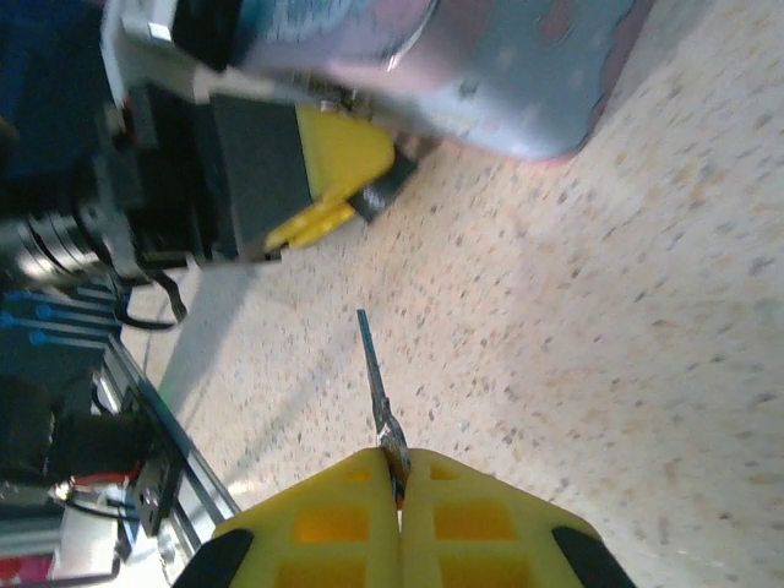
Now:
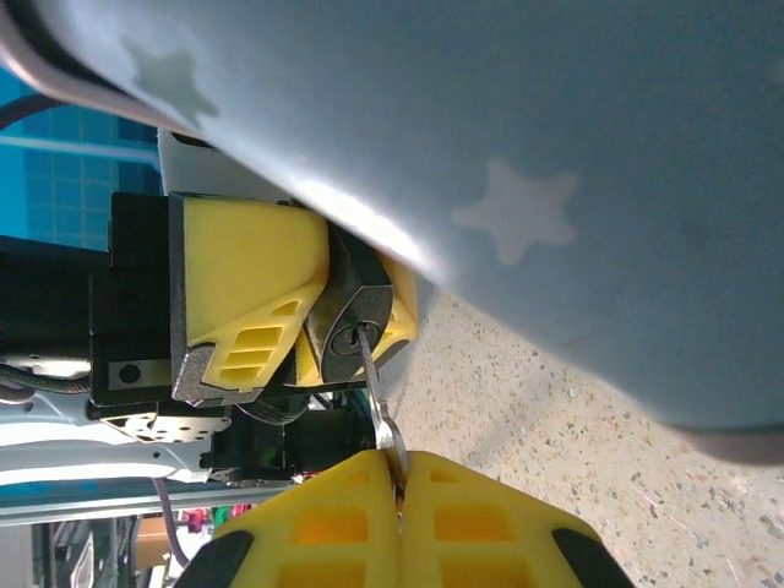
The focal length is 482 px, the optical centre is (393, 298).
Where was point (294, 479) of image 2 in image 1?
[55, 490]
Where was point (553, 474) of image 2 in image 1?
[351, 414]
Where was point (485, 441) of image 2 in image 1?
[290, 404]
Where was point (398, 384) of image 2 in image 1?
[203, 375]
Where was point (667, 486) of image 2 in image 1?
[442, 390]
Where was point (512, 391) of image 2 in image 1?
[321, 348]
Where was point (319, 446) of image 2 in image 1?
[96, 451]
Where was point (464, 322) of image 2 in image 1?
[282, 297]
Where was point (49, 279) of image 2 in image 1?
out of view
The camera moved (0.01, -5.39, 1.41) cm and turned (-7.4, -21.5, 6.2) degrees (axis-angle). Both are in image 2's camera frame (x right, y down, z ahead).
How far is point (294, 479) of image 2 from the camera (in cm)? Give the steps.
Match in image 1: (55, 490)
Lens distortion: small
Without the rotation = (55, 490) rotated by (7.4, 21.5, -6.2) degrees = (299, 418)
Shift in y = 418 − 479 = -61 px
Pixels from centre = 418 − 298 = 120 px
Depth = (focal length × move down − pixels from centre × move ahead) / shift = (482 × (-5.39) − 120 × 1.41) / (-61) = (-2597.98 − 169.2) / (-61) = -2767.18 / (-61) = 45.4 cm
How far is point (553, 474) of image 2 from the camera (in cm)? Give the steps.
Match in image 1: (351, 414)
Lens distortion: small
Without the rotation = (351, 414) rotated by (7.4, 21.5, -6.2) degrees = (545, 347)
Shift in y = 347 − 474 = -127 px
Pixels from centre = 347 − 298 = 49 px
Depth = (focal length × move down − pixels from centre × move ahead) / shift = (482 × (-5.39) − 49 × 1.41) / (-127) = (-2597.98 − 69.09) / (-127) = -2667.07 / (-127) = 21.0 cm
